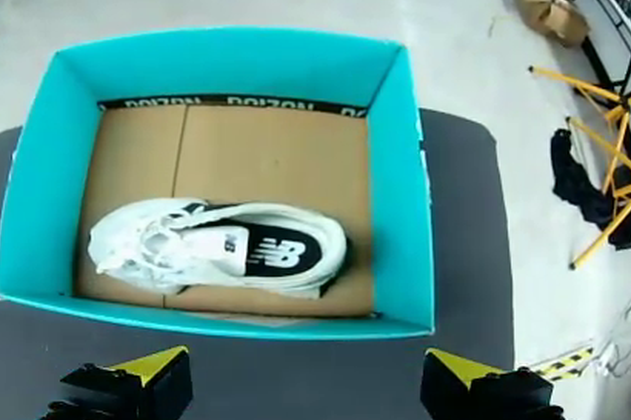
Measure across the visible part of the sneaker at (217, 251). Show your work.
True span: about 7.4 cm
Edges: (216, 284), (219, 205)
Apparent span = sqrt((219 - 216)^2 + (284 - 205)^2) = 79 px
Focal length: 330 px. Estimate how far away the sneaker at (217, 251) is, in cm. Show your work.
Distance from the camera = focal length * true span / apparent span = 330 * 7.4 / 79 = 30.9 cm
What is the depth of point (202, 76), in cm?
34.2
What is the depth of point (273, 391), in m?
0.364
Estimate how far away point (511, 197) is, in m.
1.333
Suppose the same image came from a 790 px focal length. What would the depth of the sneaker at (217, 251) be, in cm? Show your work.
Distance from the camera = focal length * true span / apparent span = 790 * 7.4 / 79 = 74.0 cm
